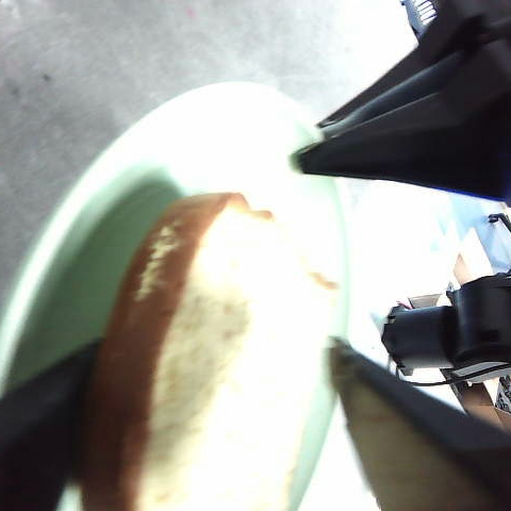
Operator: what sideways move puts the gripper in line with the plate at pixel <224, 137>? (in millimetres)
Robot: From here, 3mm right.
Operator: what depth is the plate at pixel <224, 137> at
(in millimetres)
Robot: That's 171mm.
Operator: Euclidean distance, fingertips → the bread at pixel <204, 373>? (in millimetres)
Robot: About 30mm from the bread at pixel <204, 373>.
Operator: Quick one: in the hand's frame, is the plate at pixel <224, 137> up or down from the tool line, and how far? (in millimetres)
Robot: Should be 51mm up.
